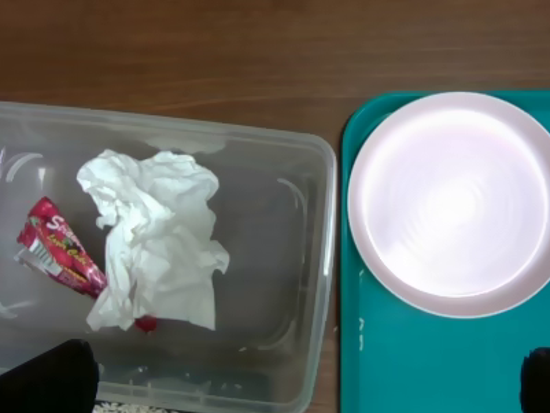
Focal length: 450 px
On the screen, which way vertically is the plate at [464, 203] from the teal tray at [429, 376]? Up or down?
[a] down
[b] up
b
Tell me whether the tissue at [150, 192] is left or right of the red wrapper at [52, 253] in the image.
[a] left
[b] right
b
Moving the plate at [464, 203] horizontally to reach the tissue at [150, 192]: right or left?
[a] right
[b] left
b
